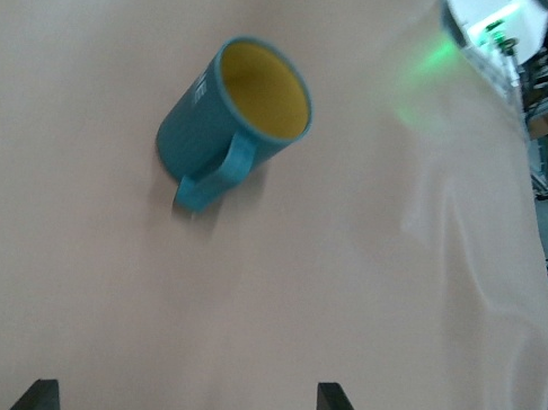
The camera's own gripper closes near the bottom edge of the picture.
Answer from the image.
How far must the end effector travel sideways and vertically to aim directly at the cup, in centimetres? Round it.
right: 0 cm, up: 11 cm
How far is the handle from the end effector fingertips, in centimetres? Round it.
about 16 cm
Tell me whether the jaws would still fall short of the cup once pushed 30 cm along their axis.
nope
